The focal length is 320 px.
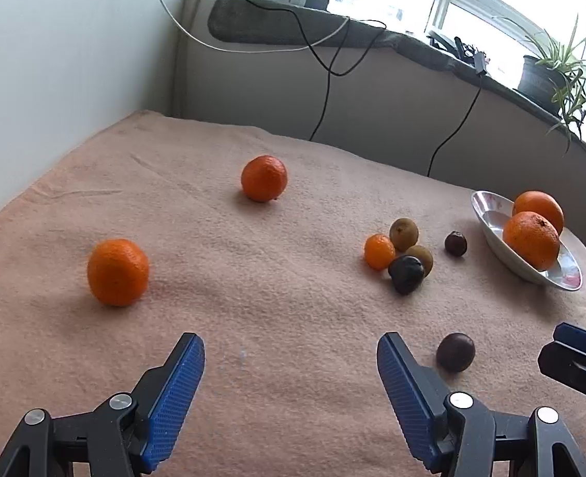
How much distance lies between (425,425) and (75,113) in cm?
36.5

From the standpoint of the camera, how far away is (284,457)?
0.115 meters

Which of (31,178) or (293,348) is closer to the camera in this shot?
(293,348)

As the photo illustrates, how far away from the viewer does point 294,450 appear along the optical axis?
11.9 cm

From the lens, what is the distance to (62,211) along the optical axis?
0.665ft

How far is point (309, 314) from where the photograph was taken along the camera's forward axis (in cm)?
18.6

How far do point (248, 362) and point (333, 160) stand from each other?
286 millimetres

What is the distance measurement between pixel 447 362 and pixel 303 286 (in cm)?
10.5

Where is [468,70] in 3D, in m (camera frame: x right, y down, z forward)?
(0.321, -0.311, 0.461)

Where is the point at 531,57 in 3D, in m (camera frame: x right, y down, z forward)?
(0.558, -0.434, 0.499)

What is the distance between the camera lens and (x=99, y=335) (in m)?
0.139

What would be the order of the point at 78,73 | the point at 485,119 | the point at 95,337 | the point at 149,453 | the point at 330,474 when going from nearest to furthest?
the point at 149,453 → the point at 330,474 → the point at 95,337 → the point at 78,73 → the point at 485,119

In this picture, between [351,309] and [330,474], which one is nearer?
[330,474]

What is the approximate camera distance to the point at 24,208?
0.190m

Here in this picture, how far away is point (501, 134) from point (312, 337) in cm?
60.4

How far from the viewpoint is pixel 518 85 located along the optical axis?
57.1 cm

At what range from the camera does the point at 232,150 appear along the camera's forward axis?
1.138 feet

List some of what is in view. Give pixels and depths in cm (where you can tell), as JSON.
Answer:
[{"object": "potted plant", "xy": [551, 70]}, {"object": "mandarin", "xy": [117, 271], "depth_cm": 14.7}, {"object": "dark plum", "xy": [455, 351], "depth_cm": 16.6}]
